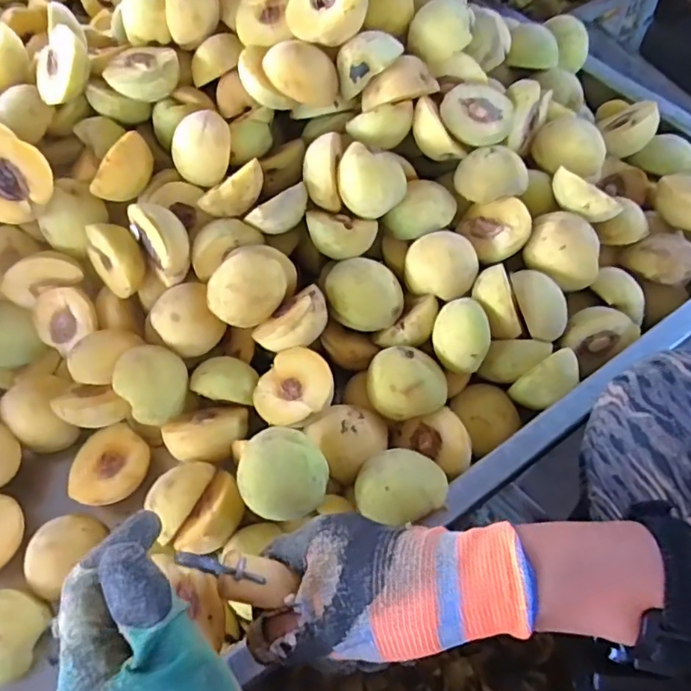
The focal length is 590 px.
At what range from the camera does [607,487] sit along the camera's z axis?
367 millimetres

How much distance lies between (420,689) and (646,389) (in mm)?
438

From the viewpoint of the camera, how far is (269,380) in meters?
0.453

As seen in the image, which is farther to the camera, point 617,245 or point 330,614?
point 617,245

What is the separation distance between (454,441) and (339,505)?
9.6cm

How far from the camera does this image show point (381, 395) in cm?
43.8

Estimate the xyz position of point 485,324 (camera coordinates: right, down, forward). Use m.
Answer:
(0.104, -0.015, 0.437)

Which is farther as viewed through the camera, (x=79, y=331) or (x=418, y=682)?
(x=418, y=682)

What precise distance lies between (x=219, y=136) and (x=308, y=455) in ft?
0.861

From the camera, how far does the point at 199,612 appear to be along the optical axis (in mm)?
304

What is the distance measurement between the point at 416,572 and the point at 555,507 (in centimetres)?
31.3

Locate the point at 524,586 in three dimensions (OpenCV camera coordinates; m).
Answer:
(0.079, 0.106, 0.259)

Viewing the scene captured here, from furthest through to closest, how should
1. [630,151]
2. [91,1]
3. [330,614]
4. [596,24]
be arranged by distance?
[596,24] → [91,1] → [630,151] → [330,614]

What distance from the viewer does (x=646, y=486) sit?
0.340 meters

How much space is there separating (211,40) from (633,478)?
46.9cm

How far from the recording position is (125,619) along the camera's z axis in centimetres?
25.5

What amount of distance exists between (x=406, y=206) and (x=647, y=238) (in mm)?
213

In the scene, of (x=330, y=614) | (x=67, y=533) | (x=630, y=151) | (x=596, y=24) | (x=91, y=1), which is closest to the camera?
(x=330, y=614)

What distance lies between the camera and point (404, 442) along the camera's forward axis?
1.480 feet

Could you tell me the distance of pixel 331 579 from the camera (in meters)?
0.283

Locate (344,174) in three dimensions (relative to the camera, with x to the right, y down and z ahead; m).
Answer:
(-0.001, -0.134, 0.464)

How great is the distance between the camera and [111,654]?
0.257 m

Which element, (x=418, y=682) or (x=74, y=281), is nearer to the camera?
(x=74, y=281)
